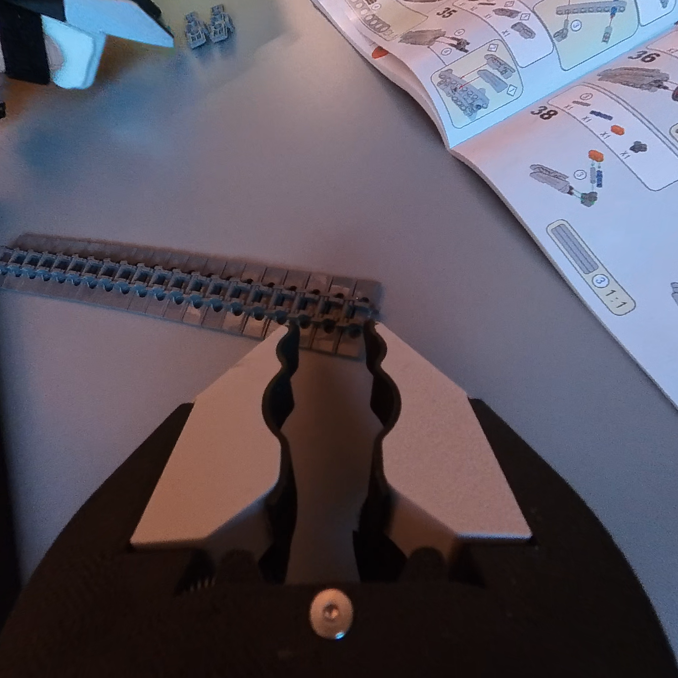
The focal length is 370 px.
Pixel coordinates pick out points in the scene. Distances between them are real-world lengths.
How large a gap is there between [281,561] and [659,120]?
9.69 inches

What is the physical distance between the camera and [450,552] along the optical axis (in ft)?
0.202

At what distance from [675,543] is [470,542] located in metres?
0.106

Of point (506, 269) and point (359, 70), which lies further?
point (359, 70)

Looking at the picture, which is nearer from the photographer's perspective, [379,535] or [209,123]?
[379,535]

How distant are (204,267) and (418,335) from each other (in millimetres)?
120

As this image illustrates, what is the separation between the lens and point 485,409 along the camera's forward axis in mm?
91

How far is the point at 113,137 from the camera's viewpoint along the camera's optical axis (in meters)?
0.264

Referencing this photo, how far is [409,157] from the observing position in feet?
0.654

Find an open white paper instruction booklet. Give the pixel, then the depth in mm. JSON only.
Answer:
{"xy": [611, 156], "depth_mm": 167}

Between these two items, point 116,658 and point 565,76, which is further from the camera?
point 565,76

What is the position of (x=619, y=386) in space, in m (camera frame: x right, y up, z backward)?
(0.104, -0.018, -0.137)

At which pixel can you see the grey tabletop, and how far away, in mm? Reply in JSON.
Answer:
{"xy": [327, 156], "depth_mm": 213}

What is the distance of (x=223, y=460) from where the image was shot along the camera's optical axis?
0.076m

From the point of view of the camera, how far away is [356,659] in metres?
0.044

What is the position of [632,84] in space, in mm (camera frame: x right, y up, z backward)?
(135, 117, -177)

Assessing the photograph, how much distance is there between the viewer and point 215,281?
0.189 metres

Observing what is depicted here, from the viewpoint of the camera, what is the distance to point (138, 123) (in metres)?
0.263

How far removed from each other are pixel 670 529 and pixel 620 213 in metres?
0.122
